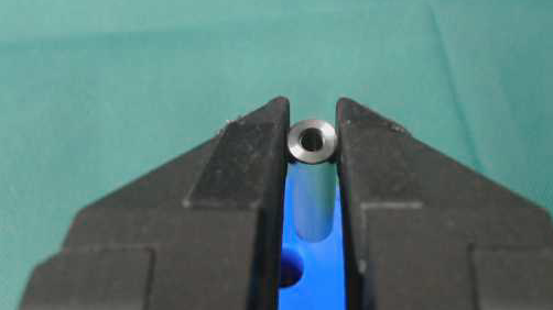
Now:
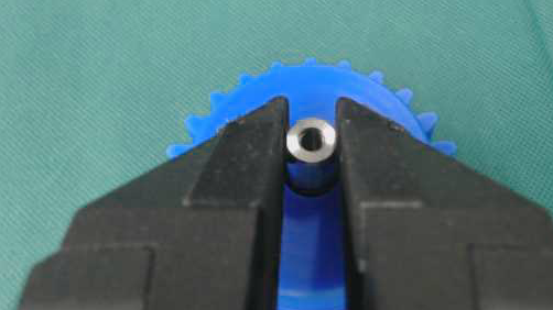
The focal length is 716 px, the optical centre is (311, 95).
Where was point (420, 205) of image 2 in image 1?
on the gripper
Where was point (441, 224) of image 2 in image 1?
on the gripper
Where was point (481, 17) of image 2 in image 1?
[425, 131]
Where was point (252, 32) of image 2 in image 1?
hidden
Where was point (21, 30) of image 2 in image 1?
[52, 143]
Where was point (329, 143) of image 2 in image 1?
moved
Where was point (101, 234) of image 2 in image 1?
on the gripper
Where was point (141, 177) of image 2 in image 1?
on the gripper
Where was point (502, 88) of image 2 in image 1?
hidden
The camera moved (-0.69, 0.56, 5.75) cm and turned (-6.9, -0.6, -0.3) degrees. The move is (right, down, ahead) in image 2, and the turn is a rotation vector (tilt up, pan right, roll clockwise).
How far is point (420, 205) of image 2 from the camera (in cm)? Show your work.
Same point in image 1: it moves with the camera, so can't triangulate
Estimated depth ≈ 9.7 cm
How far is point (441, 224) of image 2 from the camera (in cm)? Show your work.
Same point in image 1: it moves with the camera, so can't triangulate
Estimated depth ≈ 9.1 cm
